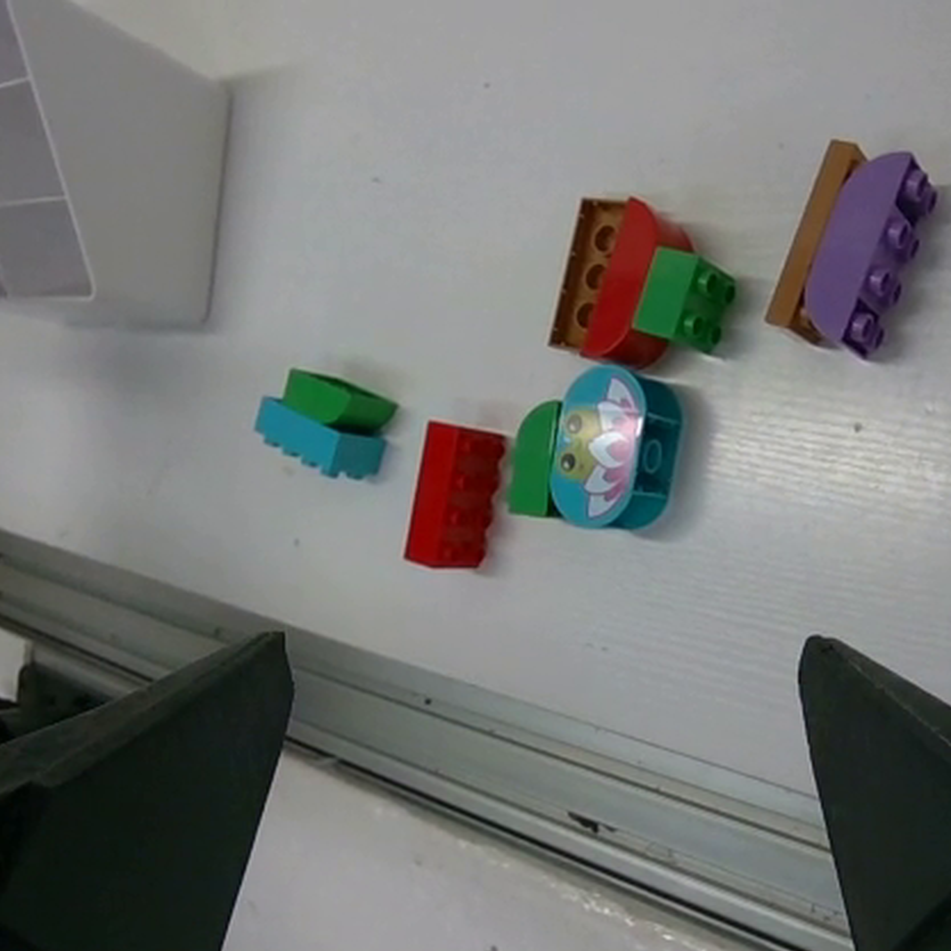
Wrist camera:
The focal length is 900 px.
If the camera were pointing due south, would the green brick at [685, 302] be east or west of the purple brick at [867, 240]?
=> east
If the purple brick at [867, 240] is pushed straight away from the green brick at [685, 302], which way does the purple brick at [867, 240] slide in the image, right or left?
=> right
